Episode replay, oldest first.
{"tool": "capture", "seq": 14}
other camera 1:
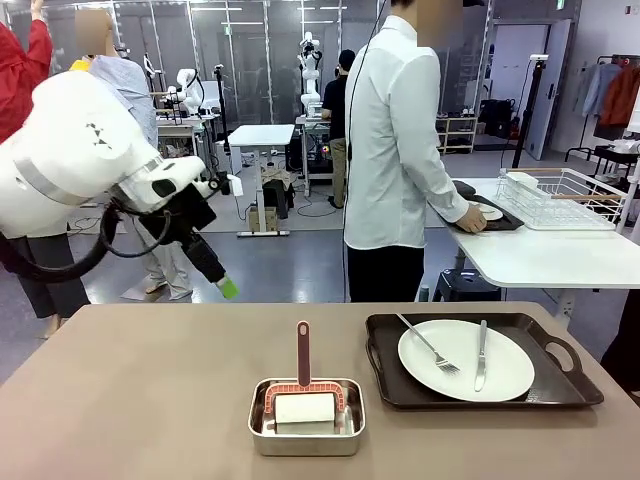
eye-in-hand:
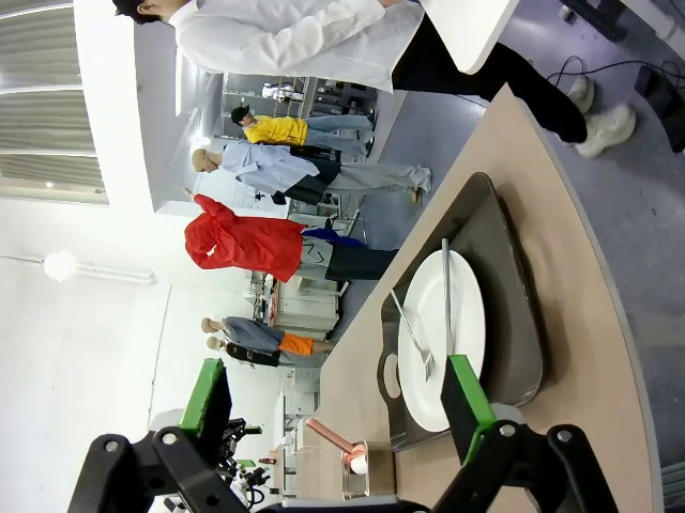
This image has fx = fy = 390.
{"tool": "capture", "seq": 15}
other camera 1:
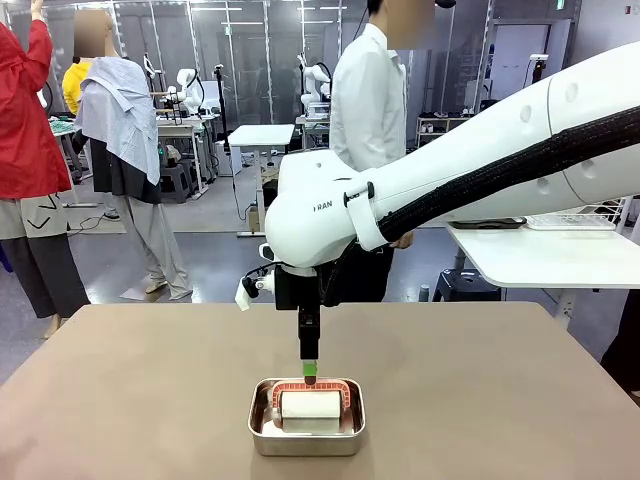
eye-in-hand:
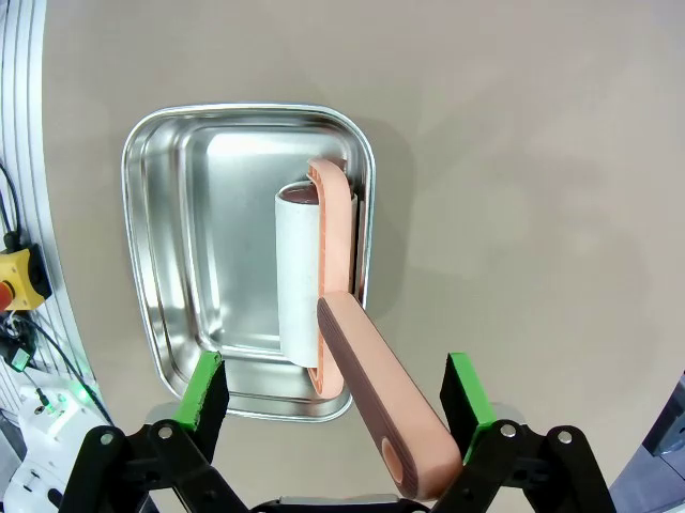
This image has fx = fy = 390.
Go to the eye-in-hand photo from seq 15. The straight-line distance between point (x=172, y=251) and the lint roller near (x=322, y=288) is 0.4 ft.
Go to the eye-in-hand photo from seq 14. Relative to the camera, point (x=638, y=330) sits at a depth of 3.0 ft.
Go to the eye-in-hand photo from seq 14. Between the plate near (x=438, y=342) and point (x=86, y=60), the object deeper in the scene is point (x=86, y=60).
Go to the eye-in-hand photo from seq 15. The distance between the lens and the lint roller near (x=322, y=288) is 0.6 ft.
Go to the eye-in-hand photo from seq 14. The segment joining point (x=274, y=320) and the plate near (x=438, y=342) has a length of 13.4 ft.
